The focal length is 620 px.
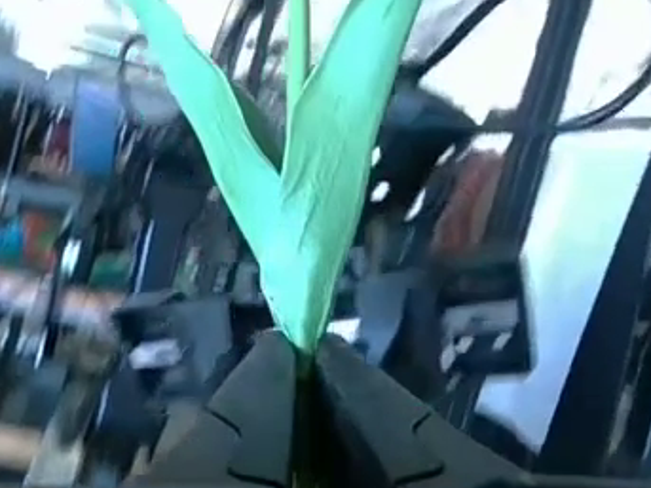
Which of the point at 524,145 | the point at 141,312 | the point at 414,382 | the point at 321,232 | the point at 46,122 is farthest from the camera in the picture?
the point at 46,122

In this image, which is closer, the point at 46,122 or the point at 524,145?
the point at 524,145

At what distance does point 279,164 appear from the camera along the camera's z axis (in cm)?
11.3

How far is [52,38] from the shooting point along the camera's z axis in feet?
15.029

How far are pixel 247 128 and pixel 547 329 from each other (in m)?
2.987

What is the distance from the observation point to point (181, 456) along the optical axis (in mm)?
61

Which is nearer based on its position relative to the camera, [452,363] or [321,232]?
[321,232]

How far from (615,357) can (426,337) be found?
8.146ft

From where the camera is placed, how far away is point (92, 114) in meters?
3.077

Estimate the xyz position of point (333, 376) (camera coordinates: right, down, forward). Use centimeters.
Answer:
(0.1, 1.9, 8.6)

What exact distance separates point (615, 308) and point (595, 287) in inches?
5.66

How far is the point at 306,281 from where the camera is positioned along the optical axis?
0.340 ft

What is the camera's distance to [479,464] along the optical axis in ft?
0.211

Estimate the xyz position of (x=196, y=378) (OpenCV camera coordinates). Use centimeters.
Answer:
(-5.7, 5.9, 26.3)

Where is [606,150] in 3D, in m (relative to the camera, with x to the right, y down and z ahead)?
(1.159, -0.387, 2.737)

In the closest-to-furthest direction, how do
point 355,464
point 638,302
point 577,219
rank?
1. point 355,464
2. point 638,302
3. point 577,219

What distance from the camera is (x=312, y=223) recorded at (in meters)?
0.107

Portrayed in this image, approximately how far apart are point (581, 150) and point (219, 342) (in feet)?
9.689

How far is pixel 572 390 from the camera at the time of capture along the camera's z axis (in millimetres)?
2675

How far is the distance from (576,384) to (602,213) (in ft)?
2.331

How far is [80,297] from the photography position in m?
1.587
